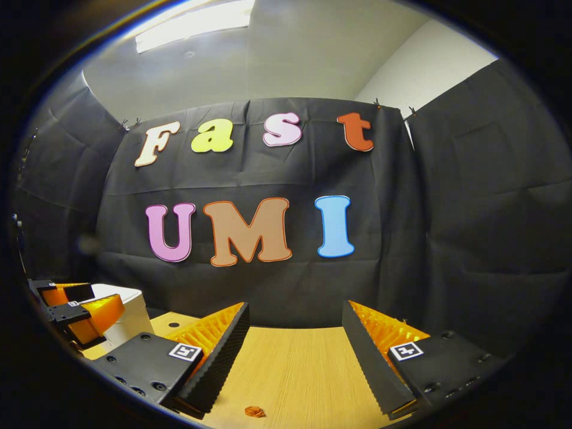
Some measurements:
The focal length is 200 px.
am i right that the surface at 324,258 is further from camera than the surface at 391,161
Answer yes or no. no
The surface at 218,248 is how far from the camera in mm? 750 mm
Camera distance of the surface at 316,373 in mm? 347 mm
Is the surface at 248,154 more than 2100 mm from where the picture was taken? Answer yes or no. no
